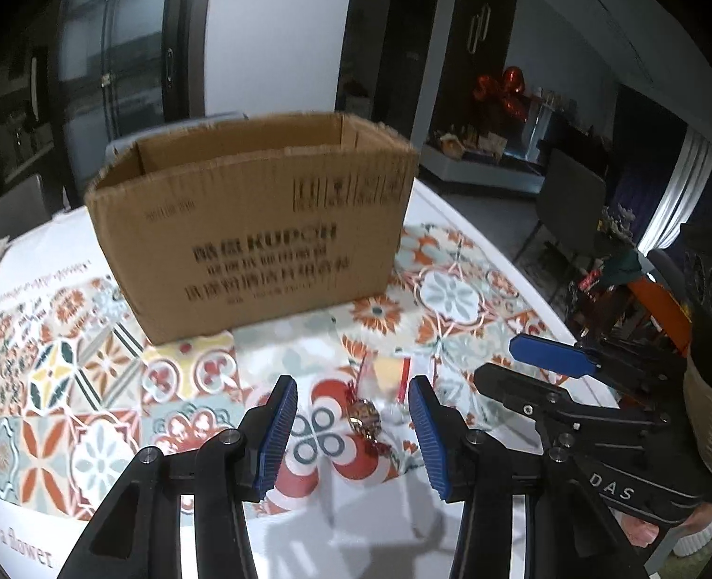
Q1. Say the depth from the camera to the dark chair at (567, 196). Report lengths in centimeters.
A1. ~104.6 centimeters

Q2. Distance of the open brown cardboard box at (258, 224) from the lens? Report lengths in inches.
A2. ~7.1 inches

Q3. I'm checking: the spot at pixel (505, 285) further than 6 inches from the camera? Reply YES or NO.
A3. YES

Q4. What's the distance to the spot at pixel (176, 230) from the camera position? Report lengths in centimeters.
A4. ~15.4 centimeters

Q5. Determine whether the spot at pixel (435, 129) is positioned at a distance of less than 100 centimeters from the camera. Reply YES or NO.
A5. NO

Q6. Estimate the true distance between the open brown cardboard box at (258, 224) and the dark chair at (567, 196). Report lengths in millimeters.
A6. ~1433 millimeters

